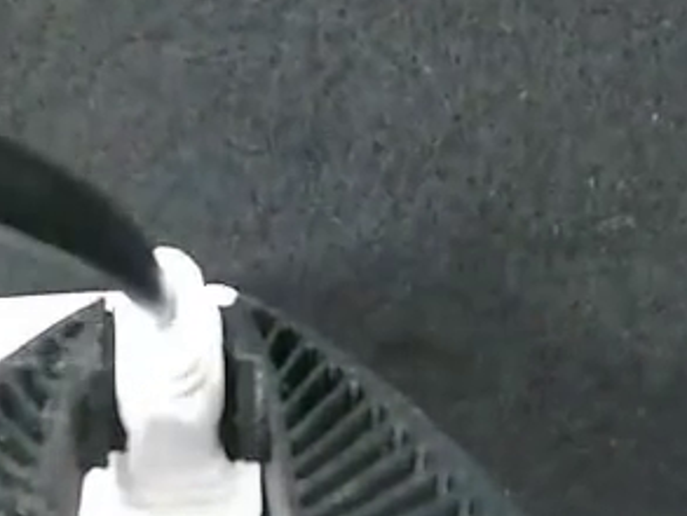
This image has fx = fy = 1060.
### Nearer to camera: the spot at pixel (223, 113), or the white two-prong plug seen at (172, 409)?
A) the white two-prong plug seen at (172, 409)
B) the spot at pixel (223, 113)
A

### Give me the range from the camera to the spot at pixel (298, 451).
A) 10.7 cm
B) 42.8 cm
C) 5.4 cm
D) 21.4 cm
A

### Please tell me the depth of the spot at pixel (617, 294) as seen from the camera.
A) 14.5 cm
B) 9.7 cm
A

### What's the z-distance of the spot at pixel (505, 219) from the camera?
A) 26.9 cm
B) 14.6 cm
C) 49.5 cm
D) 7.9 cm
B

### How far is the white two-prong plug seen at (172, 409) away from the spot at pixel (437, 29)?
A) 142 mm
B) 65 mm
B

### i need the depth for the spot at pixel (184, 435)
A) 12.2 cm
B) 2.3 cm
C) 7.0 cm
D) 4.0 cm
A

